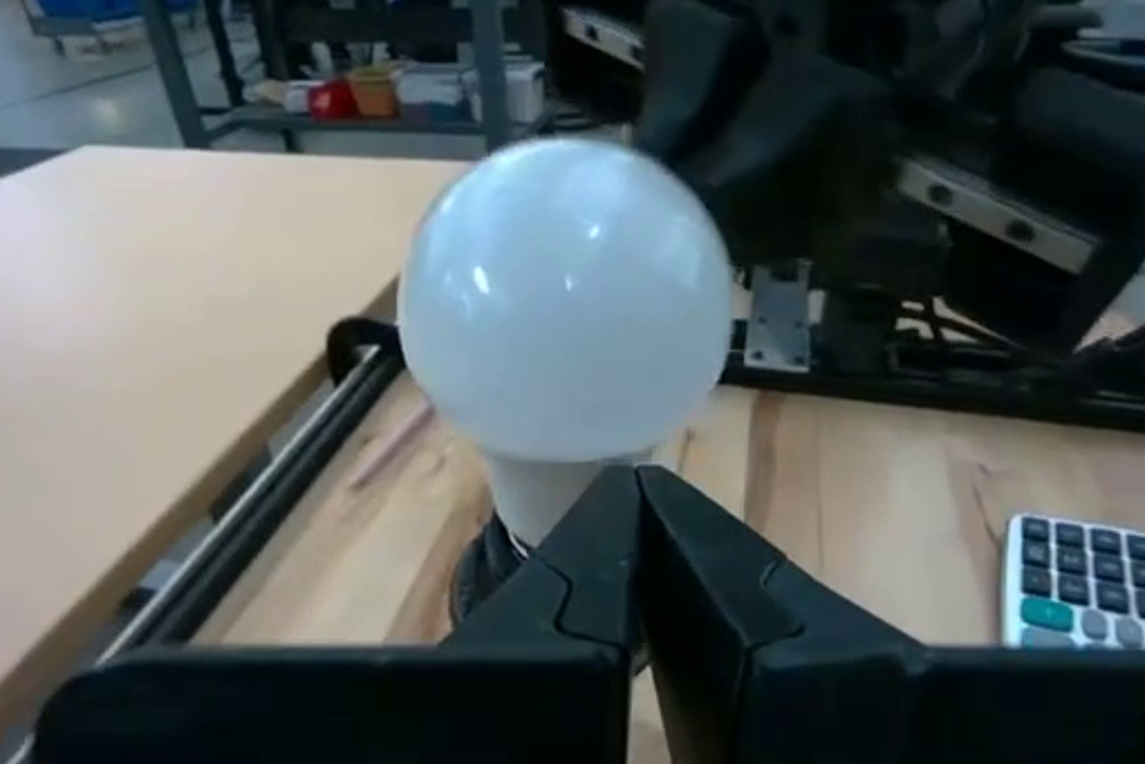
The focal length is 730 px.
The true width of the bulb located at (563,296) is 6.1 centimetres.
